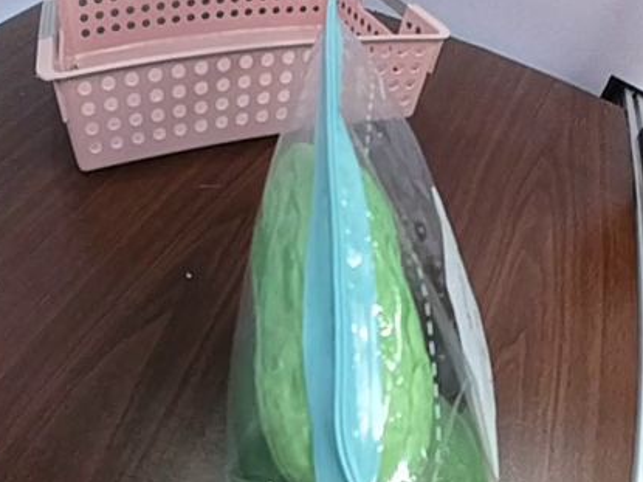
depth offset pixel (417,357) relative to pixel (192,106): -0.227m.
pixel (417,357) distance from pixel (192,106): 0.275m.
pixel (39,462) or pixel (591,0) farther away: Pixel (591,0).
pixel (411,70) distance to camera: 0.386m.
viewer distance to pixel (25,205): 0.314m.
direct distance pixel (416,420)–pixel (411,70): 0.335m.
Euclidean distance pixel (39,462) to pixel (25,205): 0.179m.
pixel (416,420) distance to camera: 0.100m.
